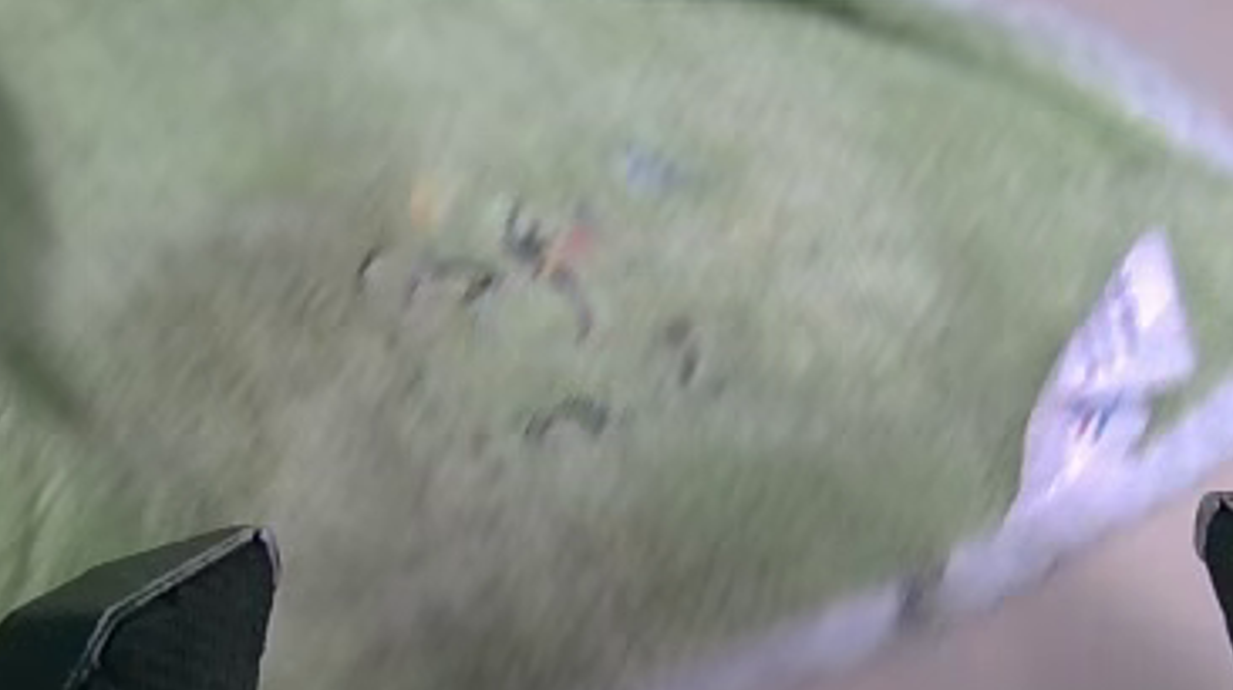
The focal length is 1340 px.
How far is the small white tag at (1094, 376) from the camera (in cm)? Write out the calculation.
Real span ≈ 1.5 cm
Edge pixels: (1062, 356), (1150, 412)
Span in pixels = √((1150 − 1062)² + (412 − 356)²) = 104 px
Distance = focal length × real span / span in pixels = 1340 × 1.5 / 104 = 19.3 cm
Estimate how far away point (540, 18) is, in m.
0.231
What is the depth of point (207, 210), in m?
0.189
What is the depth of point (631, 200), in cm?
20.3
